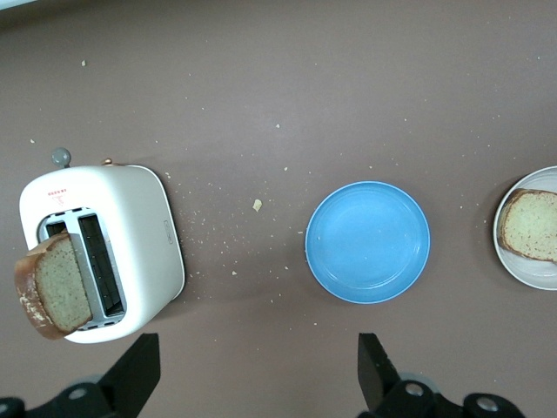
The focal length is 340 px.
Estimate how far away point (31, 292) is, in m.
0.338
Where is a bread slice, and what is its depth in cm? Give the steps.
Location: (49, 282)
Edge pixels: (38, 245), (64, 336)
Span in the image = sqrt((64 - 38)^2 + (336 - 245)^2) = 95 px
Physical span: about 10.3 cm
Distance from the camera = focal length * physical span / span in the image = 340 * 10.3 / 95 = 36.9 cm
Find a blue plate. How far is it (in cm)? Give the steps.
Location: (368, 231)
Edge pixels: (305, 242), (429, 242)
Span in the image = 429 - 305 = 124 px
Physical span: about 19.7 cm
Distance from the camera = focal length * physical span / span in the image = 340 * 19.7 / 124 = 54.0 cm
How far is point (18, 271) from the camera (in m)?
0.341
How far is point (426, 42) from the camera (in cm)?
52.3
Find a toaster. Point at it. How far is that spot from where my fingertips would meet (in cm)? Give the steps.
Where the fingertips would meet: pixel (260, 340), depth: about 16.4 cm
Toaster: pixel (113, 209), depth: about 40.5 cm
Forward = object depth - fingertip depth = 40.5 - 16.4 = 24.1 cm
Right of the fingertips: about -19.2 cm
Down from the fingertips: about -6.6 cm
Straight-line distance = sqrt(forward^2 + right^2 + down^2) = sqrt(24.1^2 + (-19.2)^2 + (-6.6)^2) = 31.5 cm
